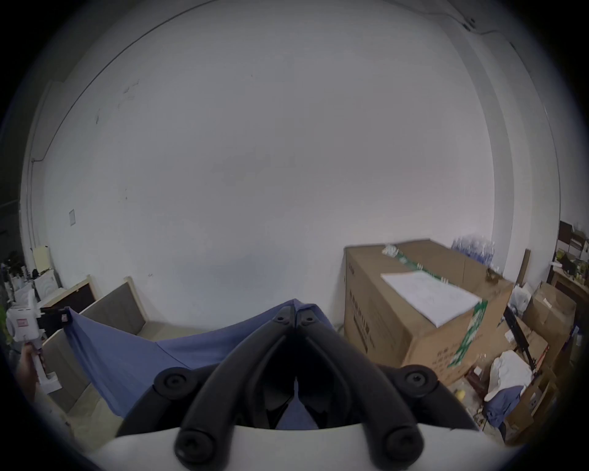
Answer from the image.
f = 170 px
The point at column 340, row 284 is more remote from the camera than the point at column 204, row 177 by 130 millimeters.
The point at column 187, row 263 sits 887 millimeters from the camera.
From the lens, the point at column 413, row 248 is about 747 millimeters away.
